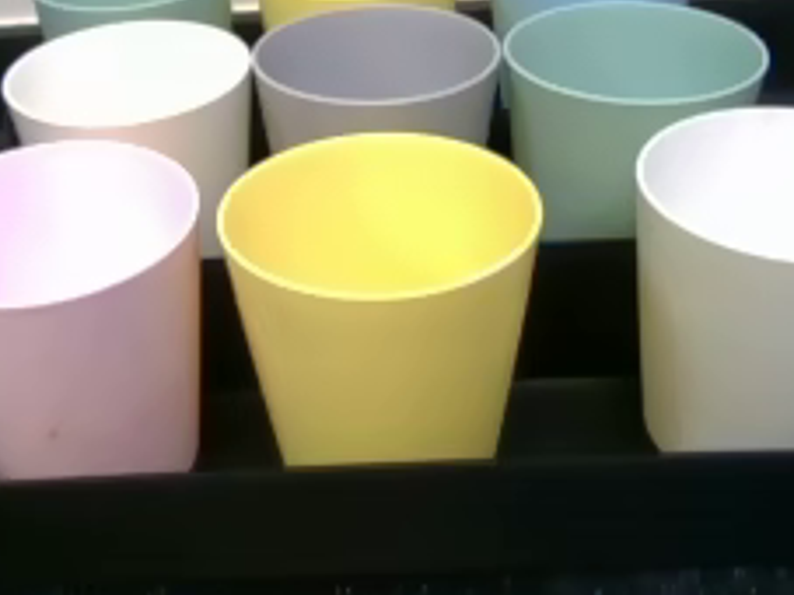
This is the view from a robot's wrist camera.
Operator: Making a two-panel strip of the yellow cup at [379, 225] and the pink cup at [43, 239] arranged as they are in the photo, which panel goes on the right, the pink cup at [43, 239] or the yellow cup at [379, 225]?
Robot: The yellow cup.
Operator: Of the left or right border of the picture, which does the pink cup at [43, 239] sit away from?
Robot: Right.
Operator: Rotating the image by a half turn, which half holds the black tray at [578, 502], left or right?
Robot: Left.
